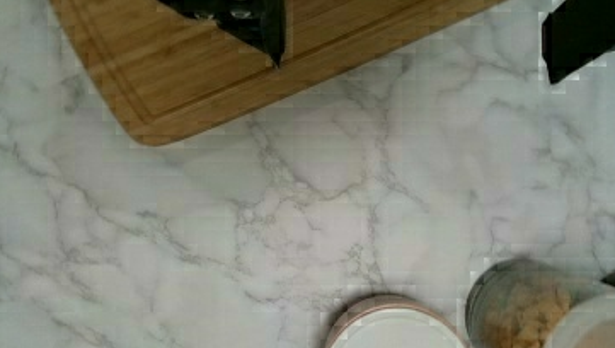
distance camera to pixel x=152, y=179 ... 0.44 meters
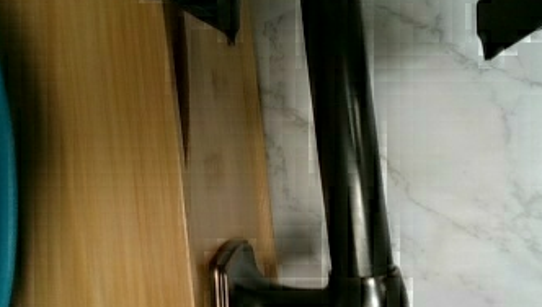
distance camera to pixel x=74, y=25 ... 0.15 meters
